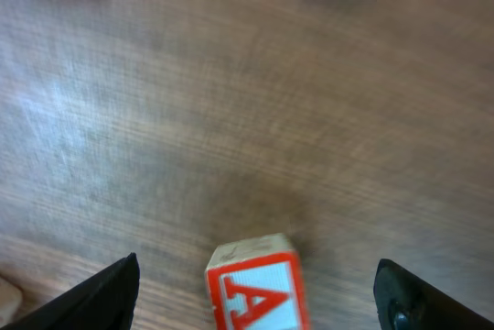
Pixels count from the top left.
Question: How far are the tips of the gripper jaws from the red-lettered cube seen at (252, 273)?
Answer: The gap is 0.2 centimetres.

